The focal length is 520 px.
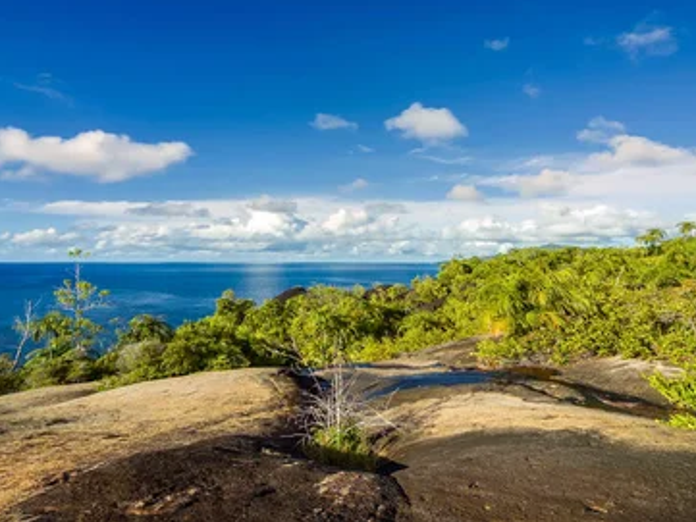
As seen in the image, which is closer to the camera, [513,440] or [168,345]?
[513,440]

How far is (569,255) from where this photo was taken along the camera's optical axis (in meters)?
39.8

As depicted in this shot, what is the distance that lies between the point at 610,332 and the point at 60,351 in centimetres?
2537

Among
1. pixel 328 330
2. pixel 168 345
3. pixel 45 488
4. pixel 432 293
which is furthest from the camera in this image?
pixel 432 293

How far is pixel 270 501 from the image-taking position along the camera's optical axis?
580 centimetres

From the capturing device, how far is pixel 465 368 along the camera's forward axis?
788 inches

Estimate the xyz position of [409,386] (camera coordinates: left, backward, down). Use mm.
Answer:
(-1900, -15522, 3766)

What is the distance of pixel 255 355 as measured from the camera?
2239cm

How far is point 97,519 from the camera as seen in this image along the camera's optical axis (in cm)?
551

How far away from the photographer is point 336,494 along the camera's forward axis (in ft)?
19.3

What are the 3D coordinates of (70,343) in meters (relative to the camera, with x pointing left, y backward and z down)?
(14.48, -28.85, 4.39)

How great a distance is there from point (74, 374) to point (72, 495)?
15644 millimetres

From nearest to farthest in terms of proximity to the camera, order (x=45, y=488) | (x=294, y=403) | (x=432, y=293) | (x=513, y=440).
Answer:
(x=45, y=488) < (x=513, y=440) < (x=294, y=403) < (x=432, y=293)

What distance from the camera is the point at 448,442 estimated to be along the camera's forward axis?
28.3ft

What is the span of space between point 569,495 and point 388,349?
80.8ft

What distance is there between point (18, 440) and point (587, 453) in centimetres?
935

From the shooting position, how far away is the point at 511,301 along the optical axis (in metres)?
23.5

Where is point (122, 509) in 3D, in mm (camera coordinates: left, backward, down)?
(2337, -5701, 2612)

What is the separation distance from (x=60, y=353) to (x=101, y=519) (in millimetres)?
24464

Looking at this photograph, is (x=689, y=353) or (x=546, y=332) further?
(x=546, y=332)

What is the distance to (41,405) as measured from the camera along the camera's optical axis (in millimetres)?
14303

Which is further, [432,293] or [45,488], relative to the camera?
[432,293]

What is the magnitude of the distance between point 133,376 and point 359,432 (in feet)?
37.2
